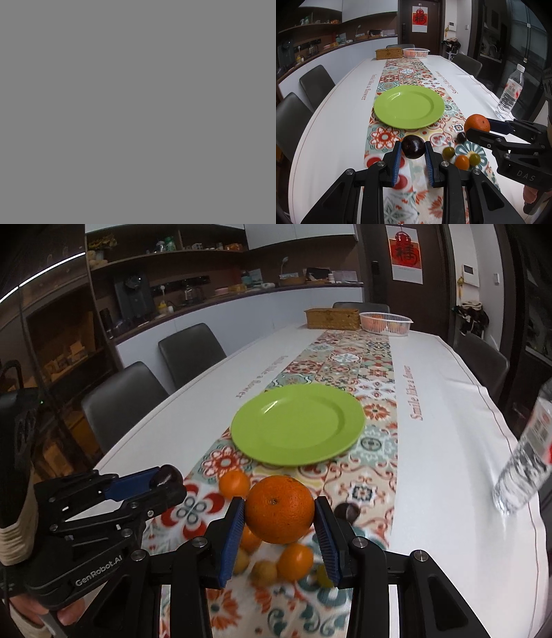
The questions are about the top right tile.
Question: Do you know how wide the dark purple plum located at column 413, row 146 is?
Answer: approx. 3 cm

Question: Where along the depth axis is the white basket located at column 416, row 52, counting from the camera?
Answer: approx. 84 cm

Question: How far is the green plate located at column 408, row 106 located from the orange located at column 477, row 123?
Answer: approx. 24 cm

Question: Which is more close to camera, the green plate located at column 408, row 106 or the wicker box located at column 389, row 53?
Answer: the green plate

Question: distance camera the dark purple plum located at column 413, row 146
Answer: approx. 11 cm

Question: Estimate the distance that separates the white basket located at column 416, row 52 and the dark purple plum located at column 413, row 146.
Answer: approx. 96 cm

